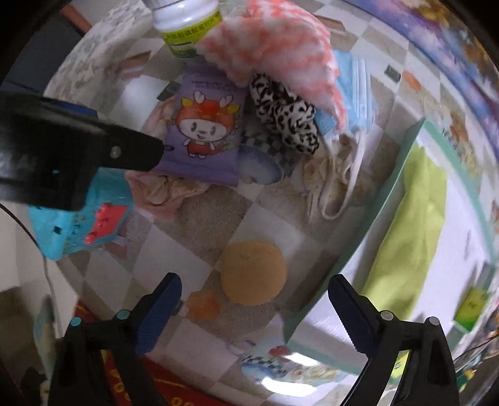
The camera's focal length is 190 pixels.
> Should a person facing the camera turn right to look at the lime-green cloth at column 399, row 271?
no
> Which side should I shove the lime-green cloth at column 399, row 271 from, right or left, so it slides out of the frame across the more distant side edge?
right
